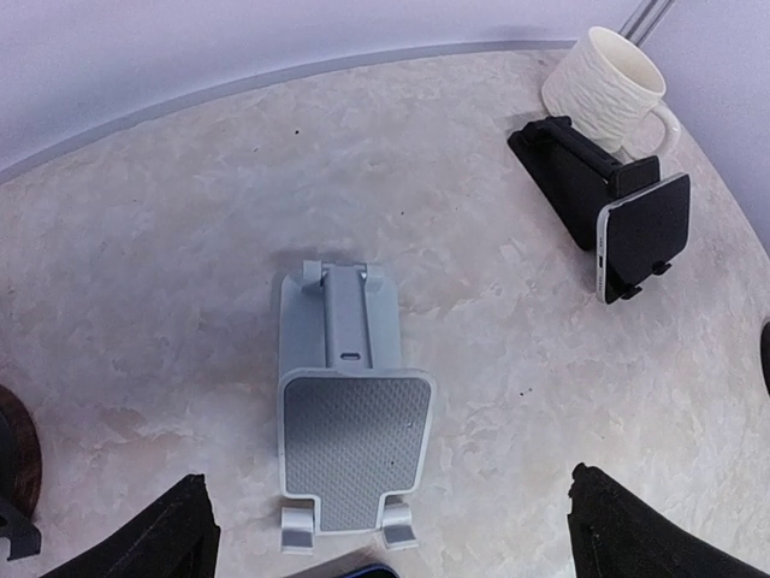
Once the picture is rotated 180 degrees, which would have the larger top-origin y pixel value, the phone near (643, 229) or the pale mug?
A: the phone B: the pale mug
B
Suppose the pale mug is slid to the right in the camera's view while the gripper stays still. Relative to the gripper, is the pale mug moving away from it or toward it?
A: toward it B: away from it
B
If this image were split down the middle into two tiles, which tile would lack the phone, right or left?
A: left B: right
A
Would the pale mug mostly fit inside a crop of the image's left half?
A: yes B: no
B
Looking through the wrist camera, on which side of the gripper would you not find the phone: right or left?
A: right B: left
B
